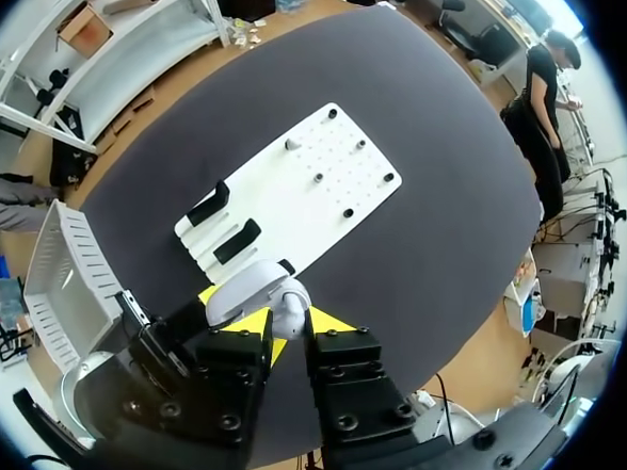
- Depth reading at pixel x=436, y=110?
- 32 cm.
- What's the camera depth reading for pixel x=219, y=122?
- 29 cm.
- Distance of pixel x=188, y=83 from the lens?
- 96 cm.
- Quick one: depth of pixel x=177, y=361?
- 12 cm.
